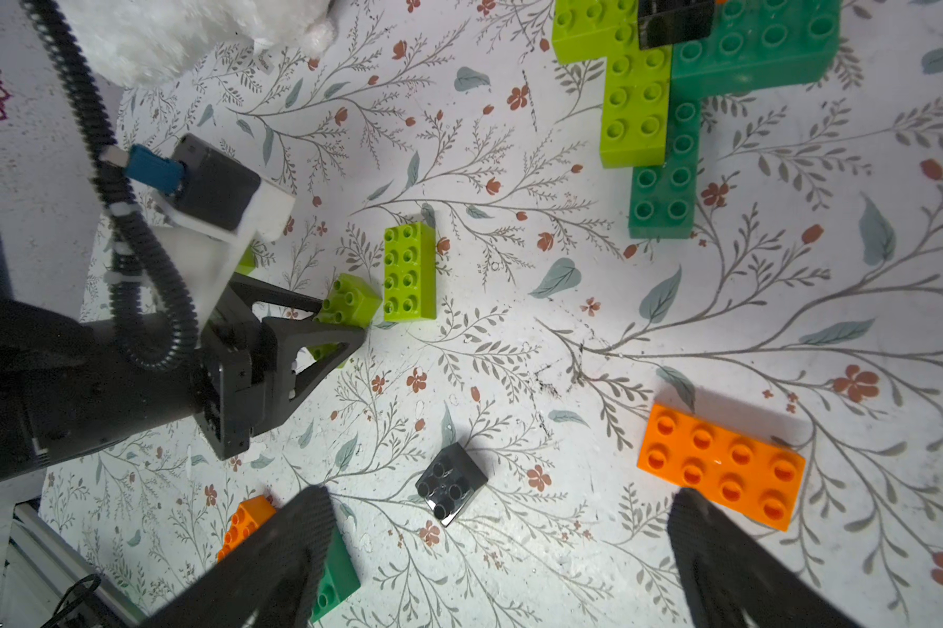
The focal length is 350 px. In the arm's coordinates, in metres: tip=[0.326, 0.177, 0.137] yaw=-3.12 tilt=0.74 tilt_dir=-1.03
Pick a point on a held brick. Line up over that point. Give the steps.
Held brick: at (349, 300)
Spot straight below the gripper: (590, 435)
Offset right in the picture ≈ -0.174 m
Offset up in the picture ≈ 0.083 m
Picture right, in the arm's axes = (cos(yaw), sin(yaw)) = (cos(-3.12), sin(-3.12)) = (-1.000, -0.022)
Picture up, in the arm's axes = (-sin(yaw), cos(yaw)) = (0.022, -1.000)
Move = offset right · picture right + offset up · picture up = -0.174 · (-1.000, -0.022) + 0.083 · (0.022, -1.000) = (0.176, -0.079) m
Goal = tip + move = (0.326, 0.177) + (0.176, -0.079) = (0.502, 0.098) m
Distance to move = √(0.176² + (-0.079)²) = 0.193 m
Lined up before moving (within 0.02 m)? 0.193 ≥ 0.02, so no
